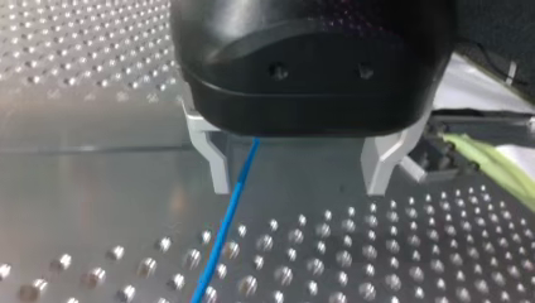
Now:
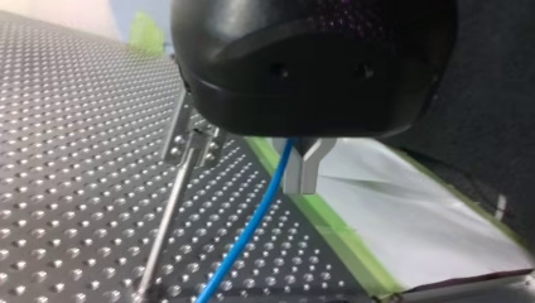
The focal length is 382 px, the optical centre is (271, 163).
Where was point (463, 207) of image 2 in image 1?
[477, 73]
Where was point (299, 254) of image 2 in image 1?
hidden
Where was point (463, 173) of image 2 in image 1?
[478, 46]
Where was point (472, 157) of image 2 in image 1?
[487, 28]
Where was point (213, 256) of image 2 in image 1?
hidden
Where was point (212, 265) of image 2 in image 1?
hidden
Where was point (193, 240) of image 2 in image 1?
hidden
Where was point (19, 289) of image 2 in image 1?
[155, 76]
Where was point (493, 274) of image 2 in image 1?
[504, 112]
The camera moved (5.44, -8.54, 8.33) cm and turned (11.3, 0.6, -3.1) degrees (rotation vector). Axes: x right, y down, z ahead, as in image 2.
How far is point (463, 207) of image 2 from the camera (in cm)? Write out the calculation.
Match in image 1: (477, 73)
Lens distortion: small
Corrected for the turn = (477, 73) rotated by (-11.3, -0.6, 3.1) degrees = (470, 161)
Parallax in y = 161 - 207 = -46 px
Pixels from centre = 161 - 163 = -2 px
Depth = (focal length * move down - pixels from centre * move ahead) / parallax = (382 * (-8.54) - (-2) * 8.33) / (-46) = (-3262.28 - (-16.66)) / (-46) = -3245.62 / (-46) = 70.6 cm
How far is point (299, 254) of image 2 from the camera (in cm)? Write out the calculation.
Match in image 1: hidden, so can't triangulate
Depth ~ 35.7 cm
